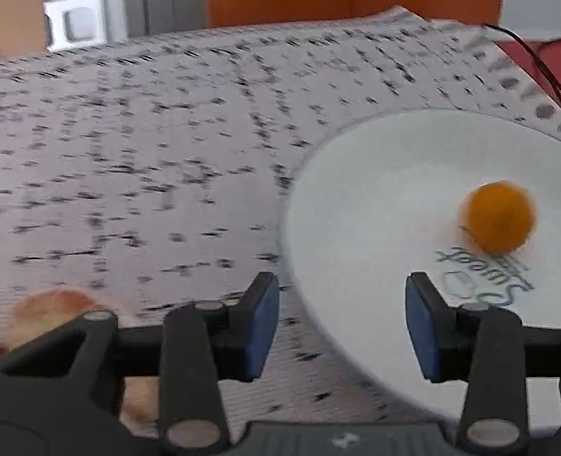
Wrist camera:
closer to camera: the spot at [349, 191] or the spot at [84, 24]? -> spot at [349, 191]
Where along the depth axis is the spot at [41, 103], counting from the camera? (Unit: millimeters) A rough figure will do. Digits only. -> 356
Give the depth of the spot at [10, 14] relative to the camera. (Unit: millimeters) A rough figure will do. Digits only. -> 1348
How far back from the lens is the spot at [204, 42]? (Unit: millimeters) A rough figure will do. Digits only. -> 425
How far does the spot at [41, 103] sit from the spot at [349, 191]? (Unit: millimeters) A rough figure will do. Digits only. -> 249
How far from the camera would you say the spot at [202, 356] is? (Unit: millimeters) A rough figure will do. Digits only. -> 86
